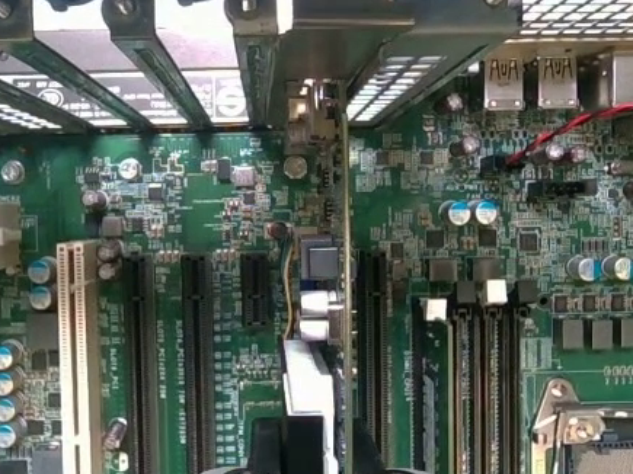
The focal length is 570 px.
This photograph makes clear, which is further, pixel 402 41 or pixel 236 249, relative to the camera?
pixel 236 249

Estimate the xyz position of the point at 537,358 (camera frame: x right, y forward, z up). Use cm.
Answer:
(7.9, 21.4, -4.4)

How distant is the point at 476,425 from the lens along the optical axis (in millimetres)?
211

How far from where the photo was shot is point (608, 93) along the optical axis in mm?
185

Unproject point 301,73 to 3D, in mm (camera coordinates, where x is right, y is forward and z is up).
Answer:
(-3, 121, 35)

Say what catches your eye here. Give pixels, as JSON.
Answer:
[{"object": "gpu", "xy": [319, 290]}, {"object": "red wire", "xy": [627, 111]}]

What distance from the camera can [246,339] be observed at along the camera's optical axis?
0.205 m

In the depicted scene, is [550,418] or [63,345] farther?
[550,418]

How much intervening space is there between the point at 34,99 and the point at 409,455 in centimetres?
17.1

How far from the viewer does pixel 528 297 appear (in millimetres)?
197

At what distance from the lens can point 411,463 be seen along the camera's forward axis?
210 millimetres

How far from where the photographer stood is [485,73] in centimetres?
19.1

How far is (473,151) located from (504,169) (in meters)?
0.013

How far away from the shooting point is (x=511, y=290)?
20.9cm

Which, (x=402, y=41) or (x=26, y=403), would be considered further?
(x=26, y=403)

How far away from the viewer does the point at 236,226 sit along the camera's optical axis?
202mm

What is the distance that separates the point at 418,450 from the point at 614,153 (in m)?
0.128

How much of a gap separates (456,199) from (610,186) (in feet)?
0.183
